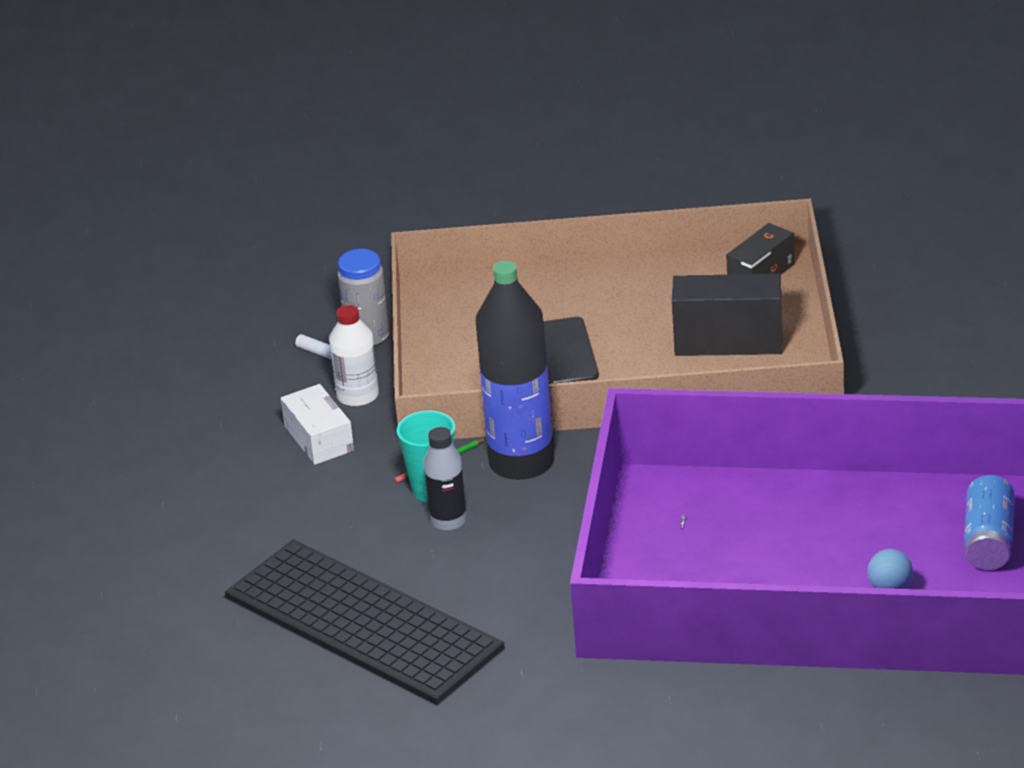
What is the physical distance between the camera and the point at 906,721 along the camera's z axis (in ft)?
13.80

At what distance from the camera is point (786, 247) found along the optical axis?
496.0 centimetres

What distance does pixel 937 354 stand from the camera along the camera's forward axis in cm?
480.2

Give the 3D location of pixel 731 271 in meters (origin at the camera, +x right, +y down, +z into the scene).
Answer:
(0.309, -0.159, 4.940)

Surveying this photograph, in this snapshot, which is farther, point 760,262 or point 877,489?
point 760,262

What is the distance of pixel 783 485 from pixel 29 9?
179.4 centimetres

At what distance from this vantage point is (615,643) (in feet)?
14.18

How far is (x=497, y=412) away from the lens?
4585 mm

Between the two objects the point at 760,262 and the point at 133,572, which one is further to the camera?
the point at 760,262

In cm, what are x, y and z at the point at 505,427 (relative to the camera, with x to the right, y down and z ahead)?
(-0.9, 5.7, 459.4)

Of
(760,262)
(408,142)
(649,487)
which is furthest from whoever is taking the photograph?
(408,142)

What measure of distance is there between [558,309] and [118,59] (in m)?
1.04

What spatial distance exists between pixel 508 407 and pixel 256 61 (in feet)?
3.93

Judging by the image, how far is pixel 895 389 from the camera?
474.4cm

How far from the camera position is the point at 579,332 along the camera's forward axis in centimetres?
488.4

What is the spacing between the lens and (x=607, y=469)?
451.7 cm

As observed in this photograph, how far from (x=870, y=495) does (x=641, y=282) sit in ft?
1.93

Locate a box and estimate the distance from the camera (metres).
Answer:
[763,252], 4.926 metres
